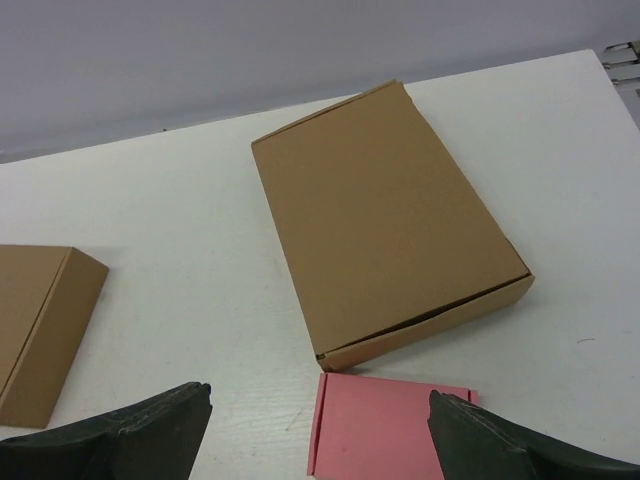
How far off is the spot at pixel 18,112 from the spot at pixel 313,101?
A. 84.3cm
B. 23.1cm
C. 12.1cm
D. 44.1cm
Answer:
D
Tell me the distance from the viewpoint to the spot at pixel 342,444.
A. 30.7cm
B. 15.3cm
C. 7.6cm
D. 61.6cm
Answer:
A
Say how far the spot at pixel 479,181 is from the spot at pixel 370,409.
A. 25.8cm
B. 37.9cm
Answer:
A
Judging by depth only, is the spot at pixel 376,367 nearer to the viewer than the spot at pixel 18,112?
A. No
B. Yes
Answer:
B
So how far away from us is the spot at pixel 479,181 in this picture?
A. 23.4cm
B. 132.5cm
C. 74.3cm
D. 41.7cm
Answer:
D
which one is more distant the spot at pixel 313,101 or the spot at pixel 370,409
A. the spot at pixel 370,409
B. the spot at pixel 313,101
Answer:
B
